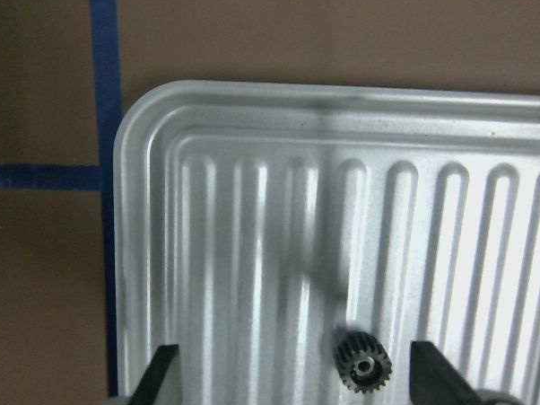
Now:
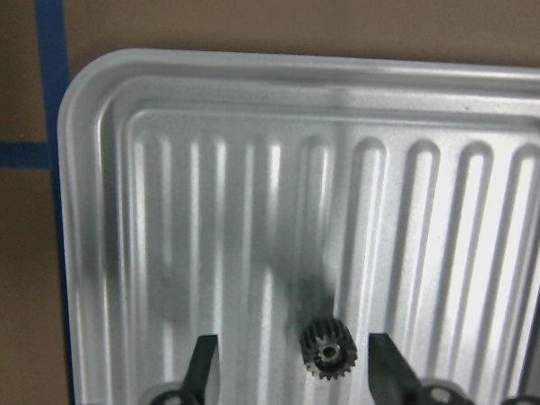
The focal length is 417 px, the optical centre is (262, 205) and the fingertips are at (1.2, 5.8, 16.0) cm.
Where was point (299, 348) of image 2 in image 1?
[333, 363]
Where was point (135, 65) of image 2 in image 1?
[186, 95]
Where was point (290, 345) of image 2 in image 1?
[324, 360]
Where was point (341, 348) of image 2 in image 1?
[375, 363]
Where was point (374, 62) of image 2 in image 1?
[408, 91]
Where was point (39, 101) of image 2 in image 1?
[92, 128]
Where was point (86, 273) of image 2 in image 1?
[133, 289]
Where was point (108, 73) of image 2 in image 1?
[161, 102]
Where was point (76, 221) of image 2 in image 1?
[127, 240]
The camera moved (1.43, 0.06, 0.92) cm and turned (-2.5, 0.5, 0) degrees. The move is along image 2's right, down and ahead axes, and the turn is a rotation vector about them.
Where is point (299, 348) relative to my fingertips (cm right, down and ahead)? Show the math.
In image 1: (333, 363)
Lens distortion: small
Corrected for the turn = (333, 363) rotated by (2.5, -0.5, 0) degrees = (328, 342)
Disparity in x = 328 − 299 = 29 px
Pixels from centre = 328 − 262 = 66 px
Depth = (focal length × move right − pixels from centre × move ahead) / disparity = (417 × 1.43 − 66 × 0.92) / 29 = (596.31 − 60.72) / 29 = 535.59 / 29 = 18.5 cm
Right of the camera = (x − centre x) × depth / focal length = (299 − 262) × 18.5 / 417 = 1.6 cm
Down from the camera = (y − centre y) × depth / focal length = (348 − 205) × 18.5 / 417 = 6.3 cm
Offset = (right, down, depth) − fingertips = (1.6, 6.3, 18.5) − (1.2, 5.8, 16.0) = (0.4, 0.5, 2.5) cm
Is that point where the fingertips would close? no
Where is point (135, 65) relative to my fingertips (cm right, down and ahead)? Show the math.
In image 1: (186, 95)
Lens distortion: small
Corrected for the turn = (186, 95) rotated by (2.5, -0.5, 0) degrees = (181, 75)
Disparity in x = 181 − 135 = 46 px
Pixels from centre = 181 − 262 = -81 px
Depth = (focal length × move right − pixels from centre × move ahead) / disparity = (417 × 1.43 − (-81) × 0.92) / 46 = (596.31 − (-74.52)) / 46 = 670.83 / 46 = 14.6 cm
Right of the camera = (x − centre x) × depth / focal length = (135 − 262) × 14.6 / 417 = -4.4 cm
Down from the camera = (y − centre y) × depth / focal length = (65 − 205) × 14.6 / 417 = -4.9 cm
Offset = (right, down, depth) − fingertips = (-4.4, -4.9, 14.6) − (1.2, 5.8, 16.0) = (-5.6, -10.7, -1.4) cm
Is that point where the fingertips would close? no
